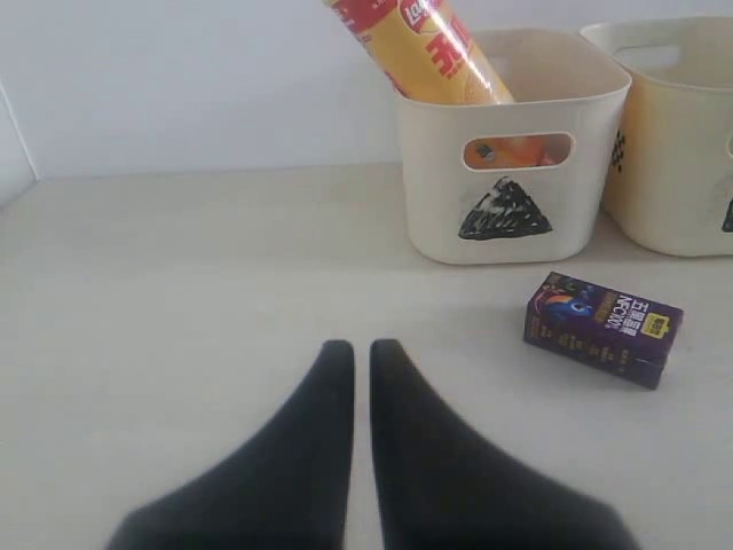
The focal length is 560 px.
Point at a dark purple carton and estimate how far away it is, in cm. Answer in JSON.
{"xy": [620, 332], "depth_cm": 35.5}
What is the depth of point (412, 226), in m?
0.50
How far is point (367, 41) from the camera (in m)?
0.43
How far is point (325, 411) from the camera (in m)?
0.09
